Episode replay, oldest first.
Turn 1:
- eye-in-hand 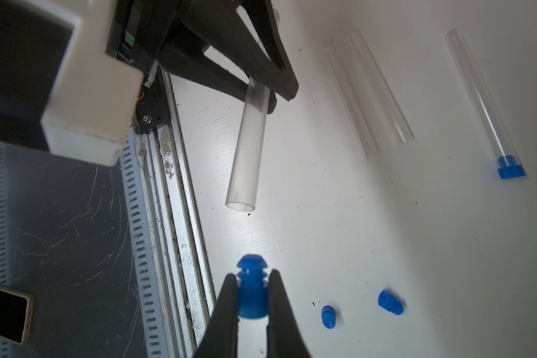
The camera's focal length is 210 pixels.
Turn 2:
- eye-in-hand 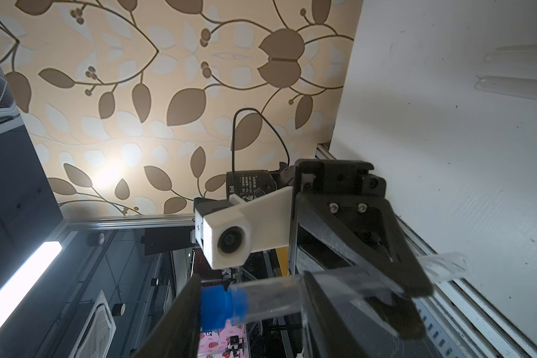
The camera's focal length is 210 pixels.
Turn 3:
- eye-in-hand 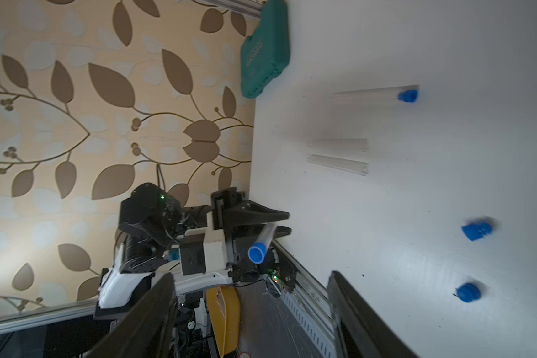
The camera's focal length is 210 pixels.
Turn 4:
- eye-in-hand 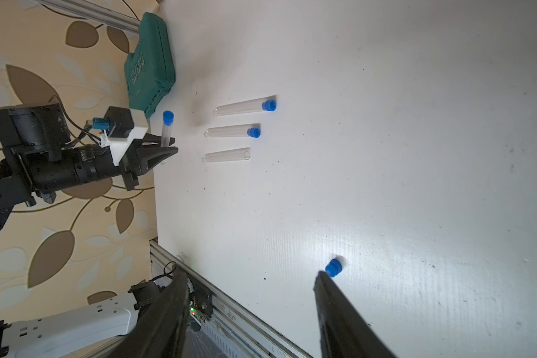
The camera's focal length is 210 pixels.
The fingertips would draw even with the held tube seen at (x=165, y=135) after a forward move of 350 millimeters.
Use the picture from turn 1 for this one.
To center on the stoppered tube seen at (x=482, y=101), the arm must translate right.
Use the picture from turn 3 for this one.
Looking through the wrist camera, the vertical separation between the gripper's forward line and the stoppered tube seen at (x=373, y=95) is 30 millimeters up.
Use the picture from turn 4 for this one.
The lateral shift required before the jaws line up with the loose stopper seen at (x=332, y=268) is 109 millimeters to the right.
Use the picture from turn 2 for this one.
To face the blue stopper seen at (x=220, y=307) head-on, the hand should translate 12 millimeters to the left and 5 millimeters down.
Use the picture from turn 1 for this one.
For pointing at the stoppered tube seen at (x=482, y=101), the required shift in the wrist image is up.
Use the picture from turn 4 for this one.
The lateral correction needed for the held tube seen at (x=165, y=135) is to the left.
